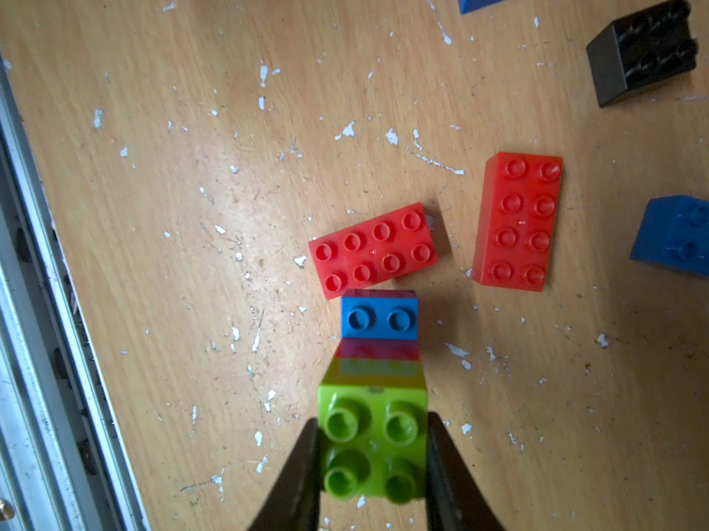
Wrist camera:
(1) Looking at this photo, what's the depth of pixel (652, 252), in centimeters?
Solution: 14.5 cm
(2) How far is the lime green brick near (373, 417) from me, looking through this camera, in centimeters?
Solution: 8.0 cm
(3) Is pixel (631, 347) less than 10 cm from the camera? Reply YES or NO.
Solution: NO
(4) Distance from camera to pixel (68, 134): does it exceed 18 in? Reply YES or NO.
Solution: NO
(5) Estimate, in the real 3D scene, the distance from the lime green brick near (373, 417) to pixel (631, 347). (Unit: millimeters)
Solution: 170 mm
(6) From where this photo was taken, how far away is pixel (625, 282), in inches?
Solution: 6.3 in
